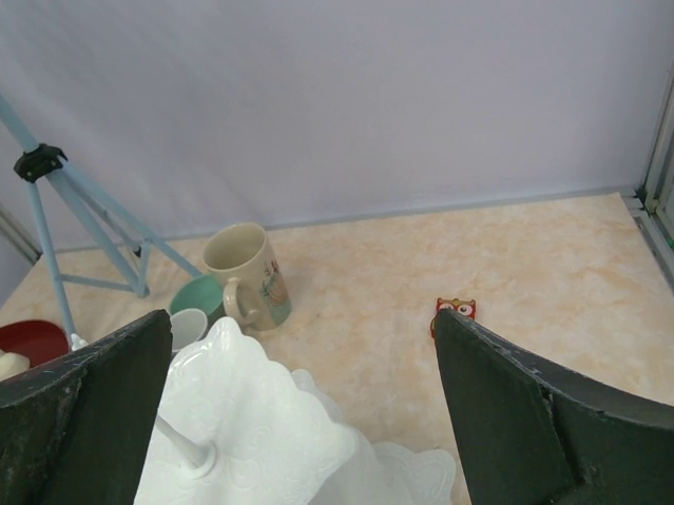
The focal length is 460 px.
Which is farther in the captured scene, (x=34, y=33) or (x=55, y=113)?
(x=55, y=113)

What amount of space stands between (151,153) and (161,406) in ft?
1.963

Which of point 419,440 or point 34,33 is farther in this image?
point 34,33

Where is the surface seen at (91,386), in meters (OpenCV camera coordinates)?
(-0.049, 0.026, 0.087)

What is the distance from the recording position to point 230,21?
62.3 cm

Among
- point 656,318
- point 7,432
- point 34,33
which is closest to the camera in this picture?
point 7,432

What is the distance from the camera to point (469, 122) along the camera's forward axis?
2.261 feet

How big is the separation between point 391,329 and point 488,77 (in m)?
0.373

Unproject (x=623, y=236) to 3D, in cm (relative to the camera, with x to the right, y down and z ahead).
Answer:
(39.3, -2.2, 64.1)

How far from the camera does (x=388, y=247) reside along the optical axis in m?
0.731

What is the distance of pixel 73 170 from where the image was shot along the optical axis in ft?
1.892

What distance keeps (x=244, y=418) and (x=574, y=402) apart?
23.4cm

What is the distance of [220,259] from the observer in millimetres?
621

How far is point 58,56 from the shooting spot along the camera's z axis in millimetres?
681

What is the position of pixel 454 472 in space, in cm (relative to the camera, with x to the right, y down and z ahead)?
(11.8, 22.3, 46.5)

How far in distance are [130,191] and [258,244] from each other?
15.18 inches

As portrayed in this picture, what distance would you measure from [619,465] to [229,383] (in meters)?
0.263

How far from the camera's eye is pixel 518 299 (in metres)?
0.605

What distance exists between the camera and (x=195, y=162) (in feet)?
2.598

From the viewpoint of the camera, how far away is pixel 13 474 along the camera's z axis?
0.207 feet

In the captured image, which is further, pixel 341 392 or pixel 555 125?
pixel 555 125

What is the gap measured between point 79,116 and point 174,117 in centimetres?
17.3

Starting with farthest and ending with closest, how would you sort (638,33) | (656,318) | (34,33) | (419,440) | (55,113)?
(55,113) > (34,33) > (638,33) > (656,318) > (419,440)
